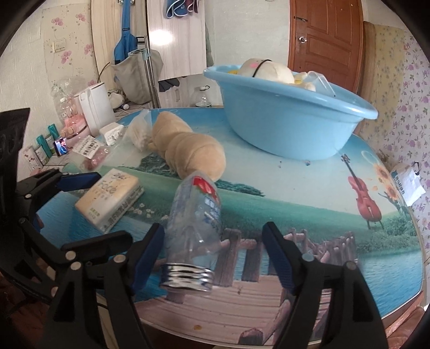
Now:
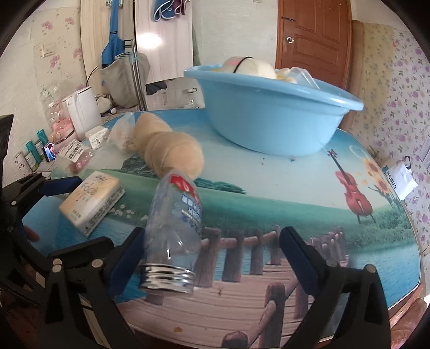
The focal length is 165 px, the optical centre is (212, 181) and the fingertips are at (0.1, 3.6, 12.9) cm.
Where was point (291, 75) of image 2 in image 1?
[309, 80]
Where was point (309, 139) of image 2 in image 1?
[324, 144]
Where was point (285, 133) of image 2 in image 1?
[302, 138]
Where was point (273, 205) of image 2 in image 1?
[290, 208]
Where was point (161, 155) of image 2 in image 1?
[185, 156]
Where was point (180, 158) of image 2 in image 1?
[204, 160]
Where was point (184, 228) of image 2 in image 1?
[206, 229]
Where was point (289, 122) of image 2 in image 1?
[306, 128]
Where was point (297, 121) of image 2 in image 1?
[313, 127]
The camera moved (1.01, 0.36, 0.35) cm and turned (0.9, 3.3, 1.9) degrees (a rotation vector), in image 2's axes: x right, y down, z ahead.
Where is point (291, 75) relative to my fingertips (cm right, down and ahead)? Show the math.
Same point in image 1: (309, 80)
Lens distortion: too large to triangulate
Estimated depth ≈ 17.0 cm
Right of the camera ≈ 10.7 cm
Down from the camera ≈ -14.2 cm
Offset = (right, down, depth) − fingertips = (10.7, -14.2, 17.0) − (0.1, 3.6, 12.9) = (10.6, -17.8, 4.1) cm
Between the fingers? no
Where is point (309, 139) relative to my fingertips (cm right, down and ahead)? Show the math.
Same point in image 1: (324, 144)
Lens distortion: too large to triangulate
Estimated depth ≈ 15.3 cm
Right of the camera ≈ 10.4 cm
Down from the camera ≈ -4.6 cm
Offset = (right, down, depth) − fingertips = (10.4, -4.6, 15.3) − (0.1, 3.6, 12.9) = (10.3, -8.2, 2.4) cm
Between the fingers? no
